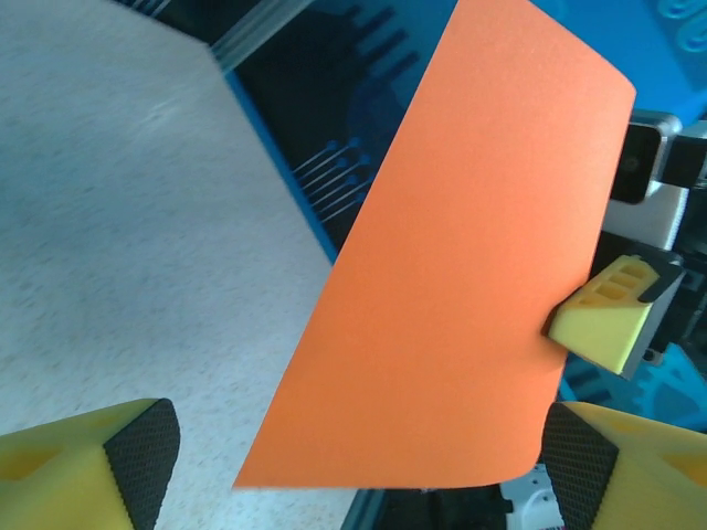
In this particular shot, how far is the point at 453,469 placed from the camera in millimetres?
190

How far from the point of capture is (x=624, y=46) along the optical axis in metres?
0.59

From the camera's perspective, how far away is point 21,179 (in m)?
0.34

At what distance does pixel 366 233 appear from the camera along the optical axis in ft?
0.42

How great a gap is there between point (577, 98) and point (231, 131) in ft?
2.04

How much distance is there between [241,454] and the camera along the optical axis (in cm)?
39.3

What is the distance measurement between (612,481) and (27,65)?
0.53m

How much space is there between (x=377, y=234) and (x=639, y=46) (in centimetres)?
67.3

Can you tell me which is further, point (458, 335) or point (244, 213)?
point (244, 213)

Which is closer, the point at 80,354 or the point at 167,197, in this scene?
the point at 80,354

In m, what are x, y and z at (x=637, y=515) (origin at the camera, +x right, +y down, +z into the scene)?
(0.042, 0.037, 0.063)

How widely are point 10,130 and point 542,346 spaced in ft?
1.40

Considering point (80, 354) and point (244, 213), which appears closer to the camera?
point (80, 354)

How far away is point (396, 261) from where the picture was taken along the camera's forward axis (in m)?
0.14

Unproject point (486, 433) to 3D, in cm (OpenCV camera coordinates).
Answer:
(6.0, 7.6, 19.1)

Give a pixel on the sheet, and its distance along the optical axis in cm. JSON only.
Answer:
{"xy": [464, 276], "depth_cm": 15.3}

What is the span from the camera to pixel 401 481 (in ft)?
0.58

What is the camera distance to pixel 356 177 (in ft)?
2.61
